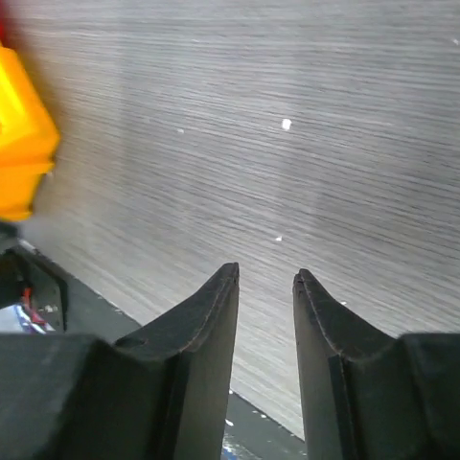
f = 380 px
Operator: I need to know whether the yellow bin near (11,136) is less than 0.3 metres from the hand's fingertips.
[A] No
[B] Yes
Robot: B
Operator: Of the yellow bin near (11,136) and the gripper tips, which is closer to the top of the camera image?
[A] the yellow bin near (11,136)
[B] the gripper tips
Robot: A
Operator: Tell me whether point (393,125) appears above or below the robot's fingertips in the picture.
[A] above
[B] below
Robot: A
